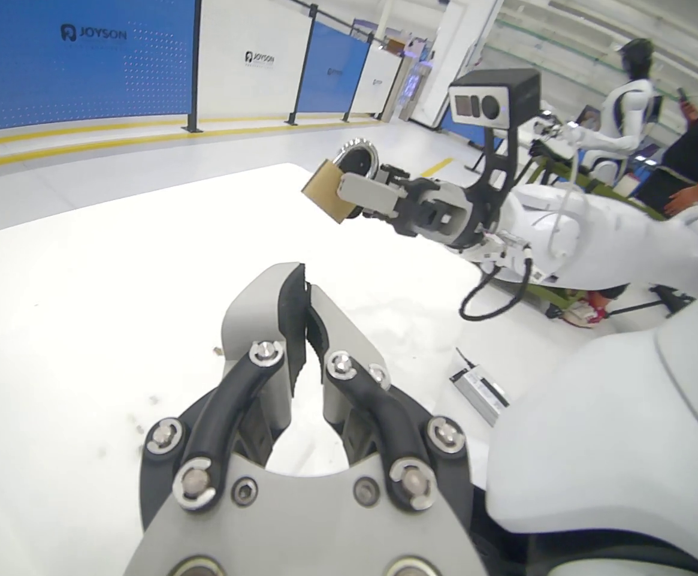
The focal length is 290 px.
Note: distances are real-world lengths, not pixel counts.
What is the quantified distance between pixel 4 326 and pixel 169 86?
8.208 ft

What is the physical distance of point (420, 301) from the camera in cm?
53.1

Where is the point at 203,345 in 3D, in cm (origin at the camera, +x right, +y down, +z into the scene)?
(-16.9, 6.7, 31.5)

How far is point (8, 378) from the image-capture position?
0.21 metres

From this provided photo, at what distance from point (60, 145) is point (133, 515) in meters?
2.23

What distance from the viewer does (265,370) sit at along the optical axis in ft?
0.27

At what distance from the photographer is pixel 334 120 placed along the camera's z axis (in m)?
4.13

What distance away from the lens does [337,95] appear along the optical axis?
3953mm

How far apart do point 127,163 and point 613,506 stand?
2233 millimetres

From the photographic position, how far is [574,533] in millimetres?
220

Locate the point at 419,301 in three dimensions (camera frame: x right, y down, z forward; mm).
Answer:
(126, 24, 531)

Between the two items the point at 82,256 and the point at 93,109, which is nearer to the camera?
the point at 82,256

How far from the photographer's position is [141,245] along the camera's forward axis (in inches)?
15.29

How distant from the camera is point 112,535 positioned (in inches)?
6.89

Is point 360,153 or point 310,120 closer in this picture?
point 360,153

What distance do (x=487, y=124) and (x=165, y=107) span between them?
263.6cm

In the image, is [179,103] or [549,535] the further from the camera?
[179,103]

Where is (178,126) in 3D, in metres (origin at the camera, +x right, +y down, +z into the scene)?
(-1.415, -1.356, 2.205)

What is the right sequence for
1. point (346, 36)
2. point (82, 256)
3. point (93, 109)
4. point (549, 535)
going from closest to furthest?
1. point (549, 535)
2. point (82, 256)
3. point (93, 109)
4. point (346, 36)

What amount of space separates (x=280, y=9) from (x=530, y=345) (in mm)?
3360

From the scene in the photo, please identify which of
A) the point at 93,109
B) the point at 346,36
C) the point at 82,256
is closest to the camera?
the point at 82,256

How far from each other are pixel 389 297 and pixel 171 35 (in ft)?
8.23

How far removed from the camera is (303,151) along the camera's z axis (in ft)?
9.00
